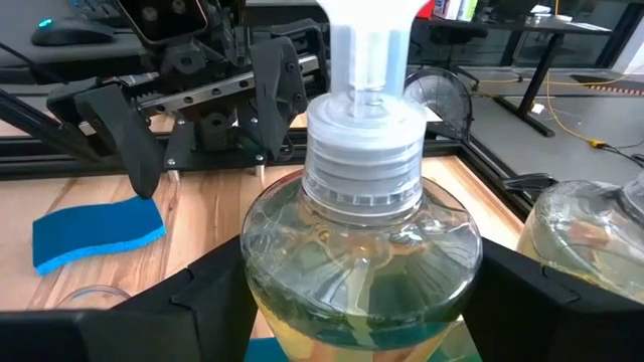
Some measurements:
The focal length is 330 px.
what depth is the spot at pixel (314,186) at Around 75 mm.
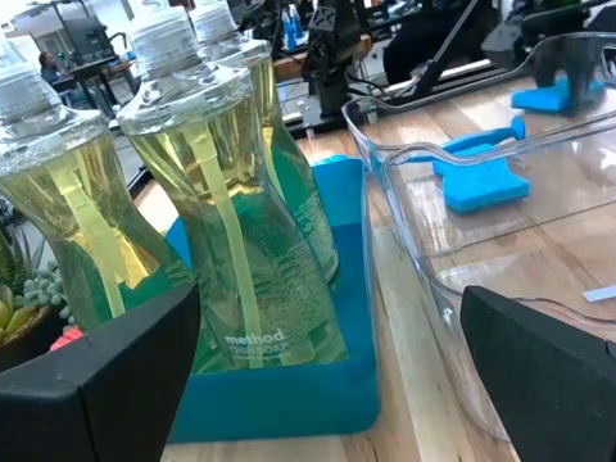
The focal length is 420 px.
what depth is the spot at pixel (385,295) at Around 340 mm.
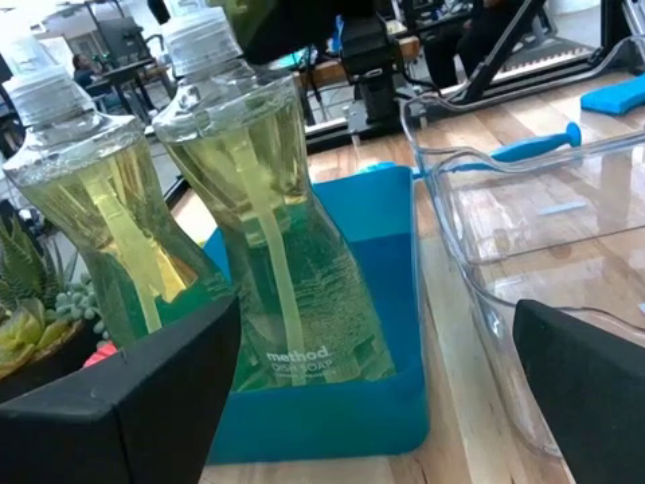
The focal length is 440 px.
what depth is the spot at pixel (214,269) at Around 261 mm.
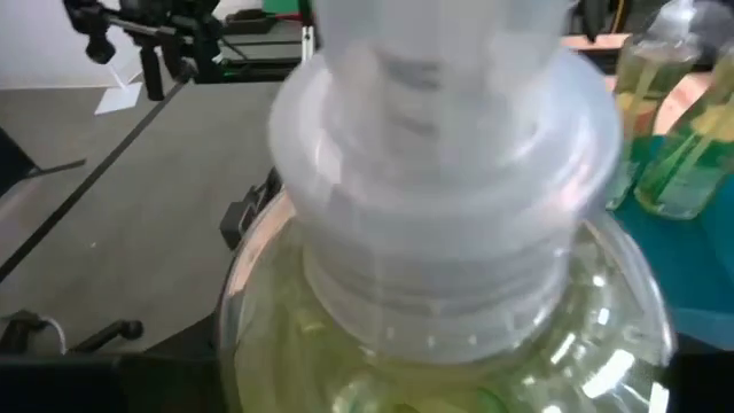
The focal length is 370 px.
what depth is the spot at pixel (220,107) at Around 2298 mm.
